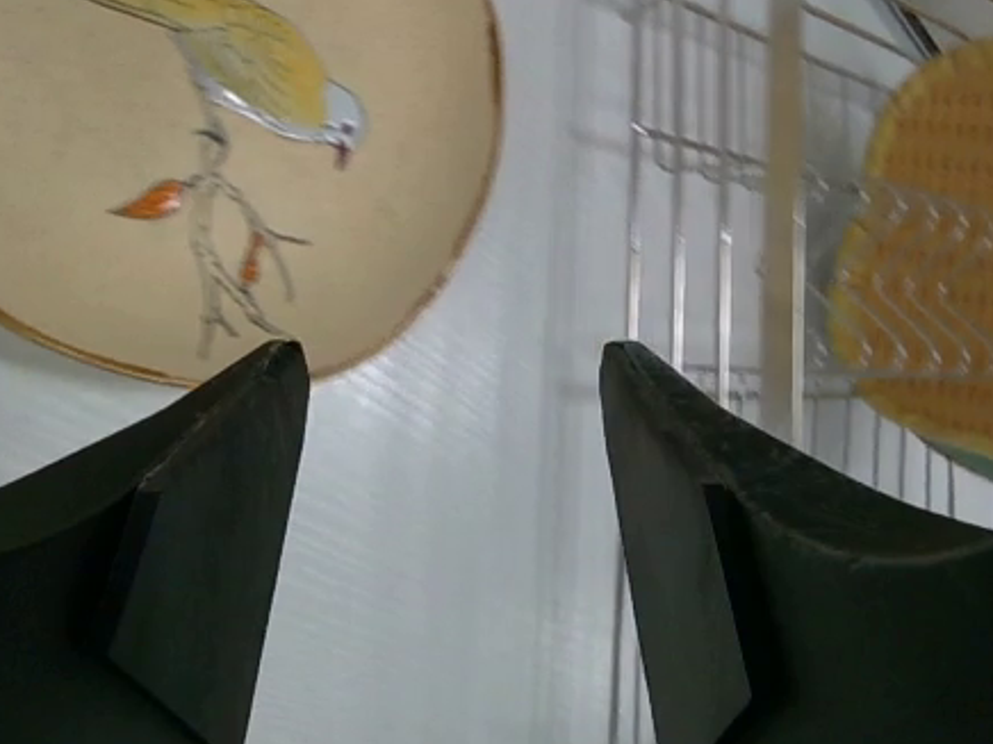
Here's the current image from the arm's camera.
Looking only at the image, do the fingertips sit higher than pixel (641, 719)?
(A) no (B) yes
B
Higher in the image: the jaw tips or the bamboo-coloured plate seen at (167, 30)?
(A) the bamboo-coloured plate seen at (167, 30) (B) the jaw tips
A
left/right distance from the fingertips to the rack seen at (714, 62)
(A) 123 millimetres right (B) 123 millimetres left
A
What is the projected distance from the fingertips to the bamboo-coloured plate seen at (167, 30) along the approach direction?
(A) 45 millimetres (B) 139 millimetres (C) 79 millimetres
B
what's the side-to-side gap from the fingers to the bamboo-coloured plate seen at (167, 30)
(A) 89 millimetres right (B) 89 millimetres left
B
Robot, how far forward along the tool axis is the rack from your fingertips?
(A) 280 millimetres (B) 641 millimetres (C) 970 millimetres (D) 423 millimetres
A
